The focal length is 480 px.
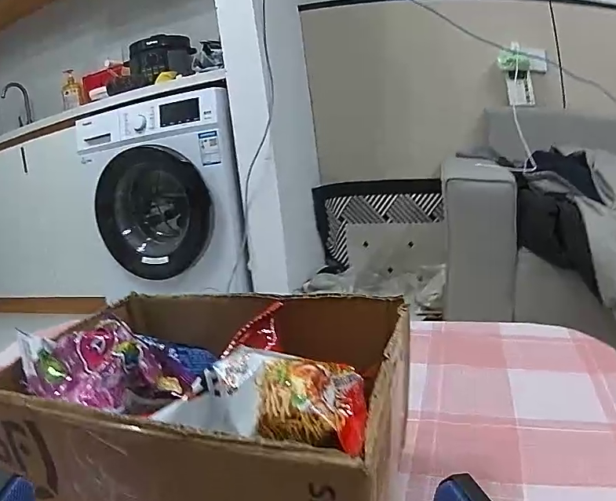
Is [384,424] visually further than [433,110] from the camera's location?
No

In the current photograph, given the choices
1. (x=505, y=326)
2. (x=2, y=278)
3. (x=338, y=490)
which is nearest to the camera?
(x=338, y=490)

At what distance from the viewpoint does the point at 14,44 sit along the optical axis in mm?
2577

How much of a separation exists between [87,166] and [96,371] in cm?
194.9

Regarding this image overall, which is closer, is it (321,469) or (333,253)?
(321,469)

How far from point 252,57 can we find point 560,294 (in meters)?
1.33

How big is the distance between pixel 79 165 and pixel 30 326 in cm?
91.8

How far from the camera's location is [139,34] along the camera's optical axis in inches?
91.39

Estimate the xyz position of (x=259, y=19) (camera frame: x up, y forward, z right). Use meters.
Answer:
(0.903, 1.721, -0.153)

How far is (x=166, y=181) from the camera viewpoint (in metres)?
1.90

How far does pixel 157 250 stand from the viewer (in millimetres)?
1954

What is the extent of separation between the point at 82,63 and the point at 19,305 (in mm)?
1473

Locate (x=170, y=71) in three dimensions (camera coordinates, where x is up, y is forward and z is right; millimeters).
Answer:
(822, 2004, -574)

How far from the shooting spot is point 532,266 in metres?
1.32

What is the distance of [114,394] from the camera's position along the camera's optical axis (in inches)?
9.84

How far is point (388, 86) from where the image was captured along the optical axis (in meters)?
2.10

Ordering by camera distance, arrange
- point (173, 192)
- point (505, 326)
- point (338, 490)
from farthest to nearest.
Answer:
point (173, 192) > point (505, 326) > point (338, 490)

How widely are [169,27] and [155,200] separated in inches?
40.18

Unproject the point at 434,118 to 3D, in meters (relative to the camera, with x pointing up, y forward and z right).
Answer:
(0.604, 2.074, 0.571)

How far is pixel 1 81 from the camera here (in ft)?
8.77

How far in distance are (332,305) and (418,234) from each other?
1.91 metres

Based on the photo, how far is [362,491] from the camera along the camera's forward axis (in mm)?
146

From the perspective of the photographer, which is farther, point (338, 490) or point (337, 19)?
point (337, 19)
